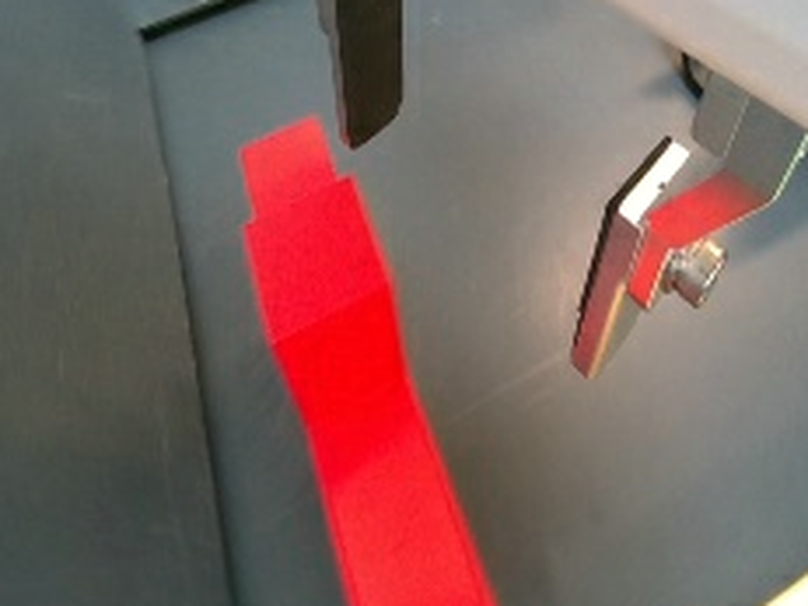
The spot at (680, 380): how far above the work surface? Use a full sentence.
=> The spot at (680, 380) is 0.000 m above the work surface.
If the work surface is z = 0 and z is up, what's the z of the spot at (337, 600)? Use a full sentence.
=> Measured up from the work surface, the spot at (337, 600) is at 0.000 m.
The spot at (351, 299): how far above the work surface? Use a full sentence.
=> Relative to the work surface, the height of the spot at (351, 299) is 0.100 m.
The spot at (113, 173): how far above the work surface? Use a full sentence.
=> The spot at (113, 173) is 0.028 m above the work surface.
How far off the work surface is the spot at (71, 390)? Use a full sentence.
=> Relative to the work surface, the height of the spot at (71, 390) is 0.045 m.
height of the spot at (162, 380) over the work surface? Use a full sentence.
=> Measured up from the work surface, the spot at (162, 380) is at 0.020 m.
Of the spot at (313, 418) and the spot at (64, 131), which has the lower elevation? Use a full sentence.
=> Of the spot at (313, 418) and the spot at (64, 131), the spot at (64, 131) is lower.
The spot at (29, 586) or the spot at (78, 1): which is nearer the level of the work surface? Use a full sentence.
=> The one that's lower is the spot at (78, 1).
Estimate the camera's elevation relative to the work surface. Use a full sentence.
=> The camera is 0.203 m above the work surface.
